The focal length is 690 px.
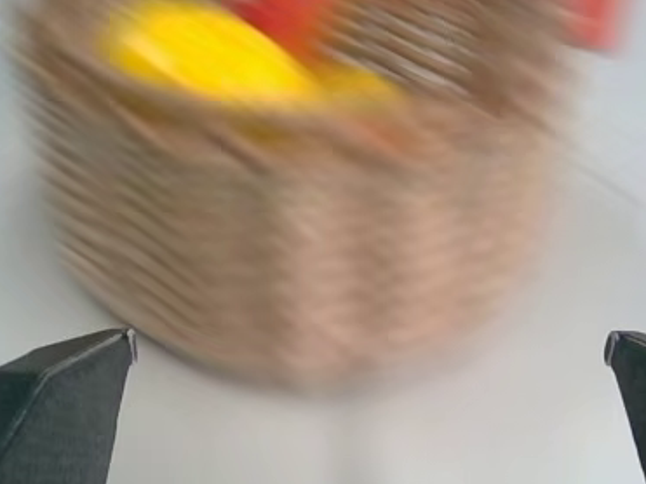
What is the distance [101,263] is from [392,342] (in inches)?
4.00

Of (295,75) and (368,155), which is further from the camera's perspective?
(295,75)

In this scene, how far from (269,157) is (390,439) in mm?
101

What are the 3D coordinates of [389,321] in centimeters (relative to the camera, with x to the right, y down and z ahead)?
(2.0, 2.5, 21.1)

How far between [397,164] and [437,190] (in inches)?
0.64

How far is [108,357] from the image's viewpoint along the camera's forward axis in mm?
92

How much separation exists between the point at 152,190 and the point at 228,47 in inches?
4.59

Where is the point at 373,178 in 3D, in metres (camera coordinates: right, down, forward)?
(0.013, -0.016, 0.176)

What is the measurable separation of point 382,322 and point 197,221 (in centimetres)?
6.4

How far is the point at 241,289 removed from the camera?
197 millimetres

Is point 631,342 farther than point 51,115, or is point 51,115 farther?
point 51,115

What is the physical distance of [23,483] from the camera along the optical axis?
2.53 inches

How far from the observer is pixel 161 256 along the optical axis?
206 millimetres

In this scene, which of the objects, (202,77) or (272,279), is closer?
(272,279)

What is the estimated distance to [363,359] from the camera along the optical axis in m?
0.220

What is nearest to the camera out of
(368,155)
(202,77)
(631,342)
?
(631,342)

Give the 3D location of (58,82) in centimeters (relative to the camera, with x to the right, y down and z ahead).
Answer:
(-7.1, -4.2, 18.6)

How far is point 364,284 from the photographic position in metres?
0.199

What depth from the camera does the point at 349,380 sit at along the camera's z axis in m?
0.234

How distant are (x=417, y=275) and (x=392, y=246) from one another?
0.016 metres

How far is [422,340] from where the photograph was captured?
8.83 inches

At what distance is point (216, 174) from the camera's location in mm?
178

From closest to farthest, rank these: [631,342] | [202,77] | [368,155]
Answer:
1. [631,342]
2. [368,155]
3. [202,77]
